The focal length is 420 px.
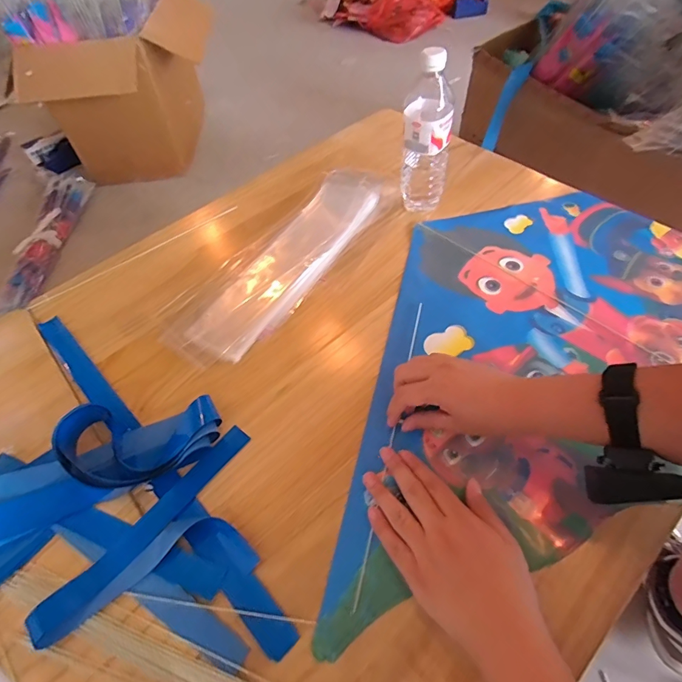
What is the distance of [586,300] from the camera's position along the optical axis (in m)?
0.556

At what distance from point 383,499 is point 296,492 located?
0.298 feet

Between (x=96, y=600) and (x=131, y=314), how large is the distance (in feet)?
1.148

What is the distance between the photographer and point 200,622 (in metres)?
0.380

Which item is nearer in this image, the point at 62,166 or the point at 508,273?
the point at 508,273

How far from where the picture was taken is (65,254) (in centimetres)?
143.6

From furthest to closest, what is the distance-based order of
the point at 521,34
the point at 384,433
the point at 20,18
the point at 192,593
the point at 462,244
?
the point at 20,18 → the point at 521,34 → the point at 462,244 → the point at 384,433 → the point at 192,593

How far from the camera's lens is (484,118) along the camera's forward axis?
3.948 ft

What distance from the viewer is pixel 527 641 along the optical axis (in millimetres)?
320

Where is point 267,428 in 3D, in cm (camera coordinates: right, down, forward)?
(-8.5, 10.0, 48.7)

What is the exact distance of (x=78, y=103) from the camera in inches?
56.11

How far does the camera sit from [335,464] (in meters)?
0.456

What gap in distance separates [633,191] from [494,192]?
17.85 inches

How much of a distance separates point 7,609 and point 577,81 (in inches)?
51.62

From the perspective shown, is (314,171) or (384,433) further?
(314,171)

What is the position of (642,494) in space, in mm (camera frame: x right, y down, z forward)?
(249, 127, 354)

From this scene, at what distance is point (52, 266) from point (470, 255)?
55.42 inches

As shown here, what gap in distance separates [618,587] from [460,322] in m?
0.307

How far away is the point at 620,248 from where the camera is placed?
0.603 meters

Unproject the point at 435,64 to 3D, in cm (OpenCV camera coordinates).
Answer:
(11.7, -34.3, 51.3)

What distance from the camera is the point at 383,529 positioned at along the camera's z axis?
0.405 meters

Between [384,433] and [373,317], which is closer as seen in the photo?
[384,433]

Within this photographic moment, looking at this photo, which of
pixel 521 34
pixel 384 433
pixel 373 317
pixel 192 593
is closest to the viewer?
pixel 192 593
